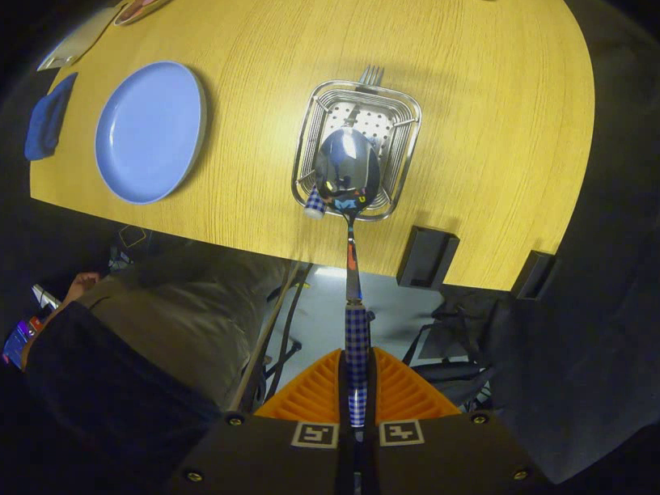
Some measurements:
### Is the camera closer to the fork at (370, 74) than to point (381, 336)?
yes

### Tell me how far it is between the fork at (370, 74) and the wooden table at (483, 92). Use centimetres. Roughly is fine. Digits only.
12

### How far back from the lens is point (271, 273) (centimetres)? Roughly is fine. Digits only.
63

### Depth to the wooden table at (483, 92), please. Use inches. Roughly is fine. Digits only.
8

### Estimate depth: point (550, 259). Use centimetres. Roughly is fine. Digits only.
27

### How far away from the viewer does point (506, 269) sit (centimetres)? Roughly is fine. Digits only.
29

